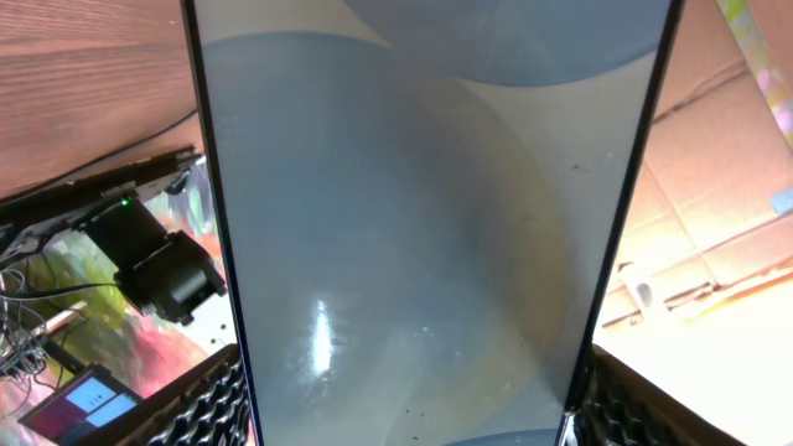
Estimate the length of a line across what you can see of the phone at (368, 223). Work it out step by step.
True size ≈ 7.8 cm
Edges: (219, 223), (622, 223)
Size in the image = 622 − 219 = 403 px
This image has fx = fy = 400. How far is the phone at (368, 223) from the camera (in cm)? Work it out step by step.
Depth = focal length × true size ÷ size in the image = 400 × 7.8 ÷ 403 = 7.7 cm
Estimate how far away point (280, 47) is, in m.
0.068
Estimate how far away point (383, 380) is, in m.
0.092
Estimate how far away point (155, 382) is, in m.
1.409
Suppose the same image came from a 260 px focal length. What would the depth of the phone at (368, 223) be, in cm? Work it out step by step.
Depth = focal length × true size ÷ size in the image = 260 × 7.8 ÷ 403 = 5.0 cm
